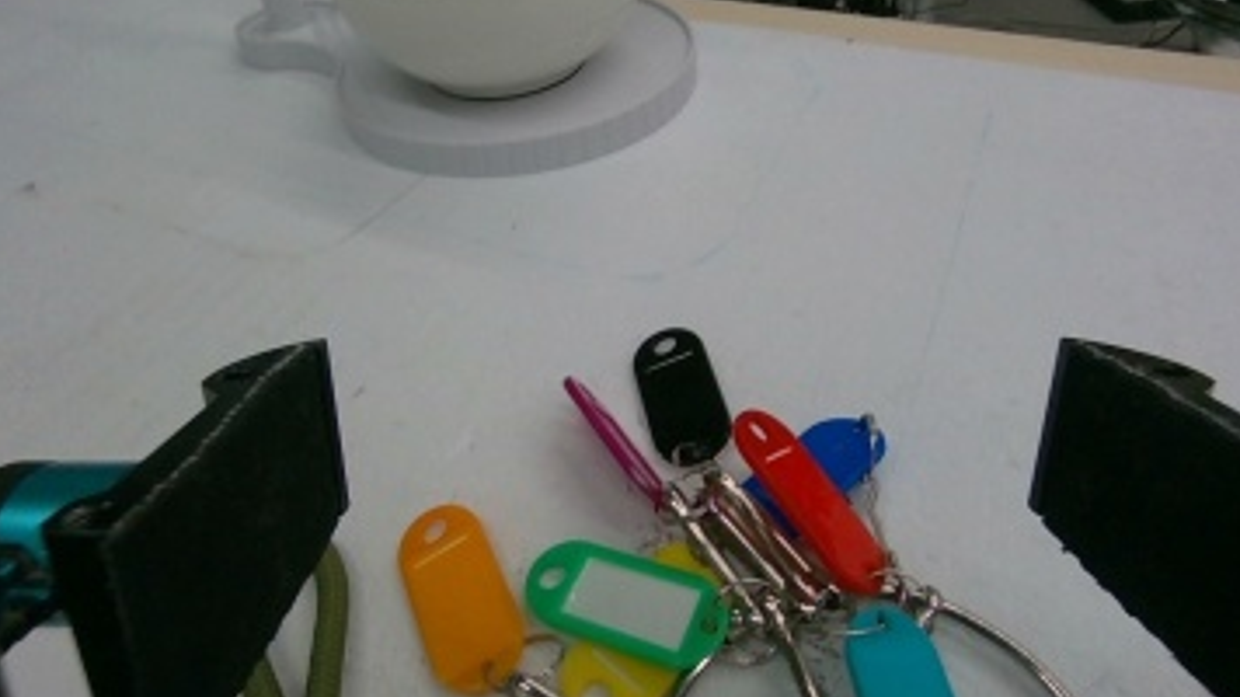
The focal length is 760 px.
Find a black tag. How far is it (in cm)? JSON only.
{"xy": [680, 392], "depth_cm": 20.8}
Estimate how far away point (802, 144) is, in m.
0.304
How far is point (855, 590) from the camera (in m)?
0.158
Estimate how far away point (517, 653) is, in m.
0.160
